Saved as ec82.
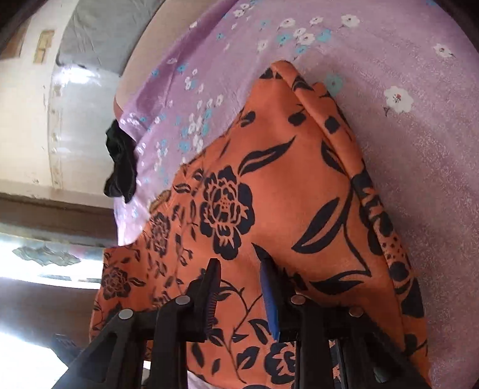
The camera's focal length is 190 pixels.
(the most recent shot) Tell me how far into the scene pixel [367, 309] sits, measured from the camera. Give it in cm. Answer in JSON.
{"result_cm": 5.7}

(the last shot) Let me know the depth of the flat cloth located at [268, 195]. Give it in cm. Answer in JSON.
{"result_cm": 10.8}

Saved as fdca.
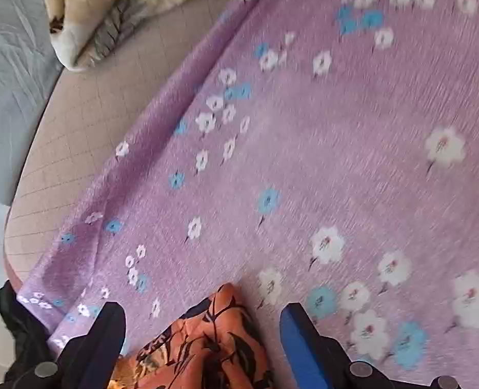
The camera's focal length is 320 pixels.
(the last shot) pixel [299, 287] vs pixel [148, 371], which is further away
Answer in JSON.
{"result": "pixel [148, 371]"}

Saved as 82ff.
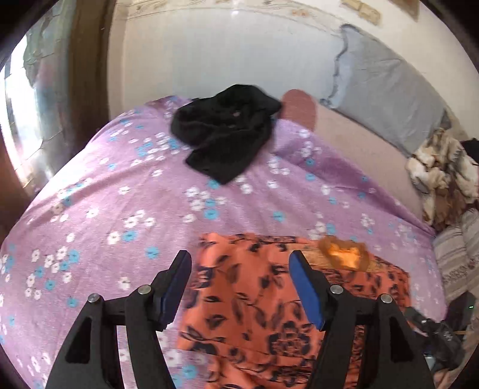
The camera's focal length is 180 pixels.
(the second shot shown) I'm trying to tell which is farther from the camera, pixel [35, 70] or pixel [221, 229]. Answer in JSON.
{"result": "pixel [35, 70]"}

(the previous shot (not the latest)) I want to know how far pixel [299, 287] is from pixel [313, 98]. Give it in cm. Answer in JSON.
{"result_cm": 14.9}

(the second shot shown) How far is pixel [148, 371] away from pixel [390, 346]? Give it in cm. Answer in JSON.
{"result_cm": 23.2}

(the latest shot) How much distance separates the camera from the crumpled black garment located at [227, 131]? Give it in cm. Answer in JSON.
{"result_cm": 41.0}

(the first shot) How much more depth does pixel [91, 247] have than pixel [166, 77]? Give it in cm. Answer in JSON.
{"result_cm": 52.4}

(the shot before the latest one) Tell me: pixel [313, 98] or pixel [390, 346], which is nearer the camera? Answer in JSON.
{"result": "pixel [390, 346]"}

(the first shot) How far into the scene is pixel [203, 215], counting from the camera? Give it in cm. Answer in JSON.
{"result_cm": 18.1}

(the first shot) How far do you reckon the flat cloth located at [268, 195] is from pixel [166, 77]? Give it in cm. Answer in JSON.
{"result_cm": 51.0}

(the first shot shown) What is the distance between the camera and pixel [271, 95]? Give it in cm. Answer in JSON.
{"result_cm": 12.6}

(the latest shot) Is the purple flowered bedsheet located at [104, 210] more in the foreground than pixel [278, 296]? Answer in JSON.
{"result": false}

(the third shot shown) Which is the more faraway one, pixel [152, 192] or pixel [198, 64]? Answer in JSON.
{"result": "pixel [198, 64]"}

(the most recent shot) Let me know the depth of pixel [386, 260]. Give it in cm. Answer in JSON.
{"result_cm": 36.1}

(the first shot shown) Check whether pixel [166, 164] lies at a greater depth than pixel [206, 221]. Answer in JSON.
{"result": true}

